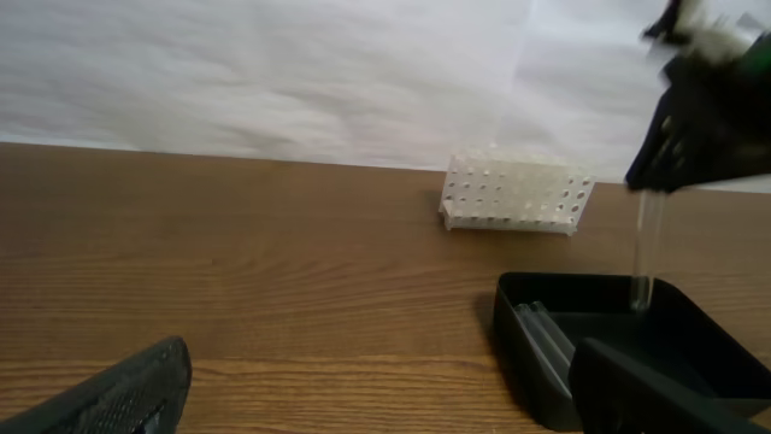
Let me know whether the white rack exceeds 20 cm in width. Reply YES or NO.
NO
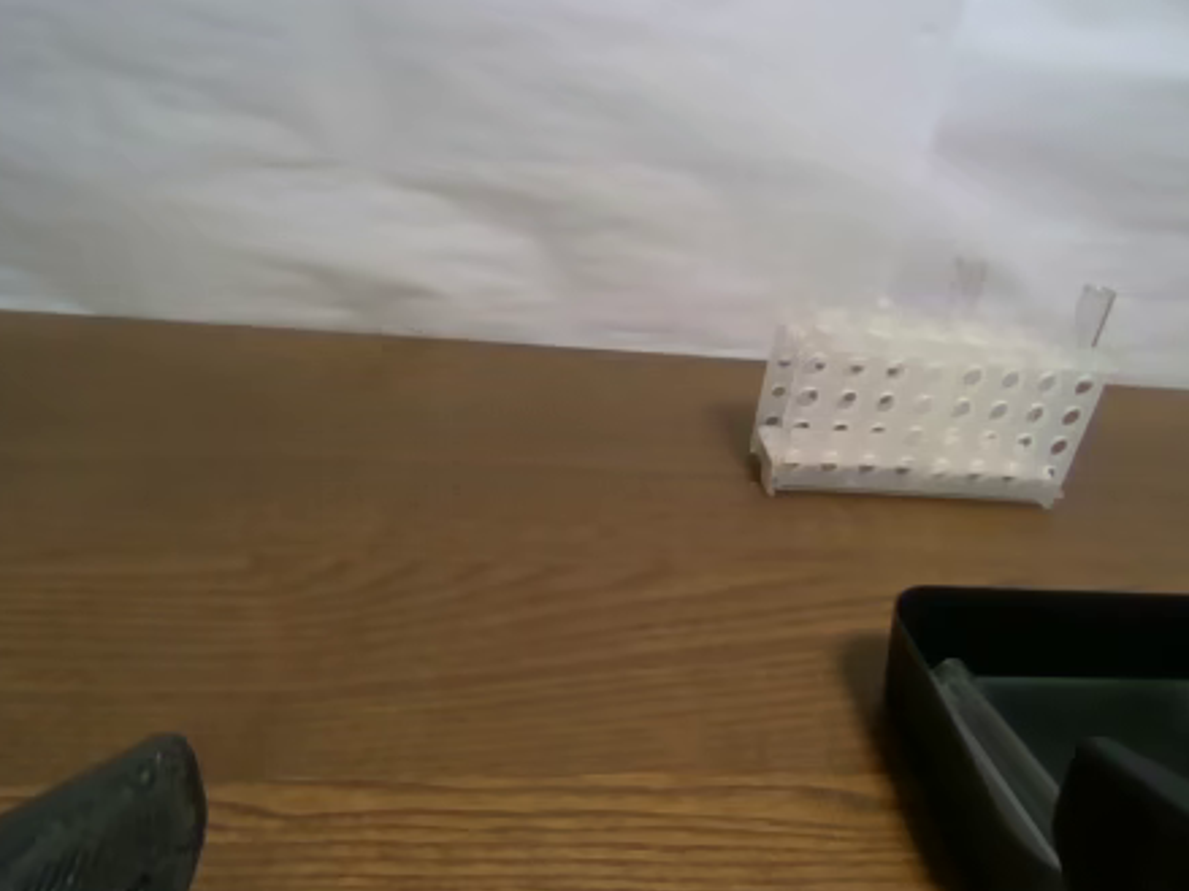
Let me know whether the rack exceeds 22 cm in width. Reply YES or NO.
NO
